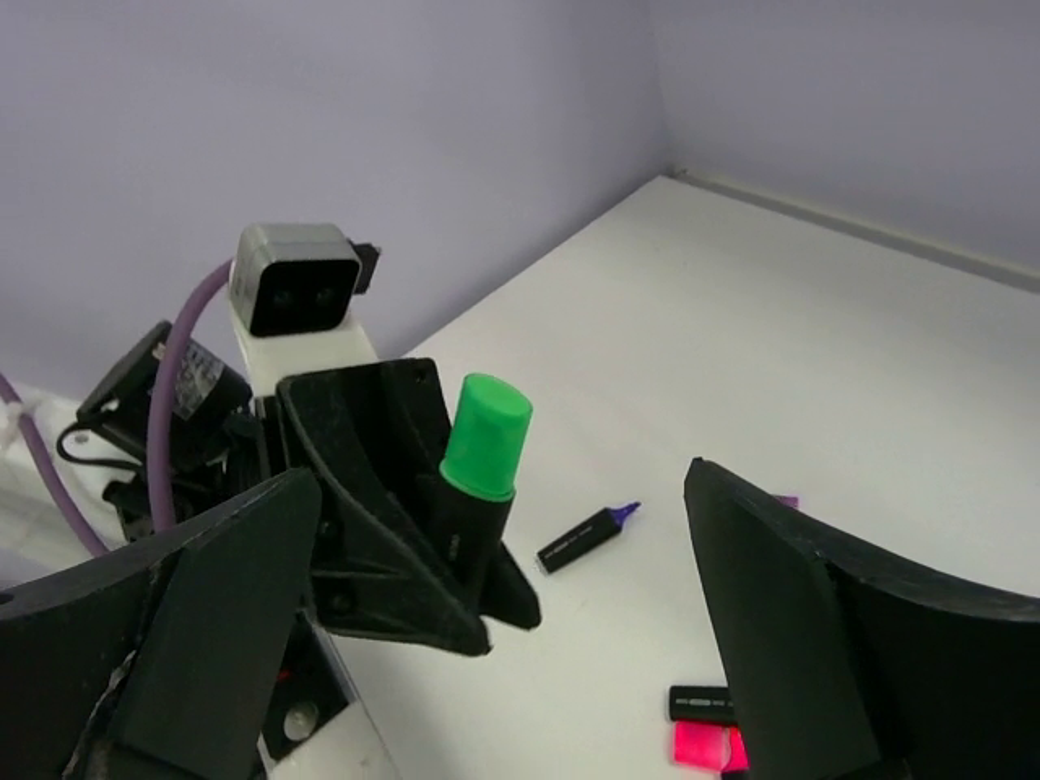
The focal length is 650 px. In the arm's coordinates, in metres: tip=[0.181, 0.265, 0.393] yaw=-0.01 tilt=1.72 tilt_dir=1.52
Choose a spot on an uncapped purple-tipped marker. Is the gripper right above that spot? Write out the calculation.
Uncapped purple-tipped marker: pixel (585, 535)
Going straight down, the gripper lands: below the picture
Error right in the picture: about -0.046 m
Error up in the picture: about 0.233 m
Picture right, in the arm's axes = (cos(yaw), sin(yaw)) = (cos(-0.01), sin(-0.01)) = (1.000, -0.010)
Picture up, in the arm's axes = (-sin(yaw), cos(yaw)) = (0.010, 1.000)
Move = error right * picture right + error up * picture up = -0.046 * (1.000, -0.010) + 0.233 * (0.010, 1.000) = (-0.044, 0.233) m
Target = tip + move = (0.181, 0.265) + (-0.044, 0.233) = (0.137, 0.498) m
Length of the move = sqrt((-0.044)^2 + 0.233^2) = 0.237 m
Lined up (within 0.02 m)? 0.237 >= 0.02, so no
